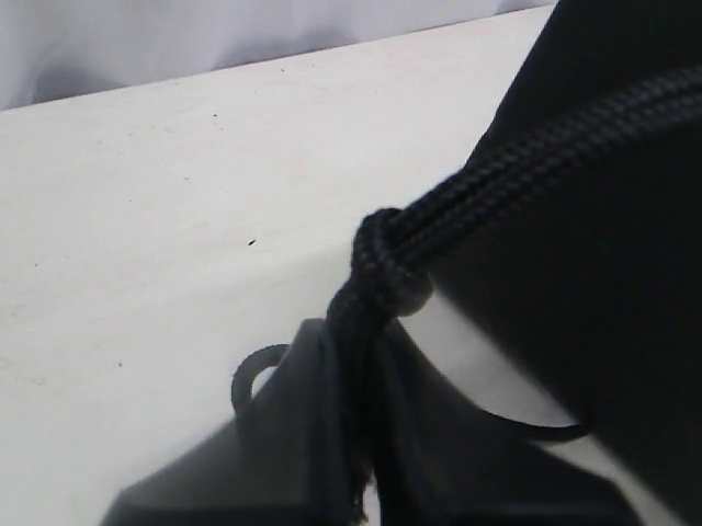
Q: Am I right that pixel x=578, y=24 is closer to the camera than pixel x=217, y=395, or not?
A: yes
Q: Do you think pixel x=30, y=269 or pixel x=495, y=76 is closer to the camera?
A: pixel x=30, y=269
Q: How much distance separates the camera from pixel x=688, y=252?
A: roughly 199mm
